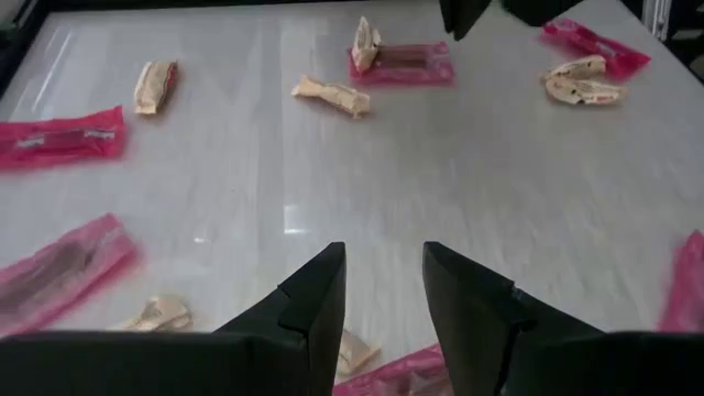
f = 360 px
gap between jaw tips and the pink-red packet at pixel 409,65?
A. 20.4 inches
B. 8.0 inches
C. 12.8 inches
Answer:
C
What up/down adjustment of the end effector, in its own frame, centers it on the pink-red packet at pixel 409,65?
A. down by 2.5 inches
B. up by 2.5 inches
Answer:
B
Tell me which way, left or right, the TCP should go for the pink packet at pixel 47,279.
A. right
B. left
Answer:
B
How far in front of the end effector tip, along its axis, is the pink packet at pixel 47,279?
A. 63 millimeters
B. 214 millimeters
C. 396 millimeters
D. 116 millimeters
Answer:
D
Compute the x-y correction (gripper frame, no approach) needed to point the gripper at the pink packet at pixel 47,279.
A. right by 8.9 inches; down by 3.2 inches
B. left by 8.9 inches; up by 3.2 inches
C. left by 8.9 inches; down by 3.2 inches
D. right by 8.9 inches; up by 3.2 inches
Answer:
C
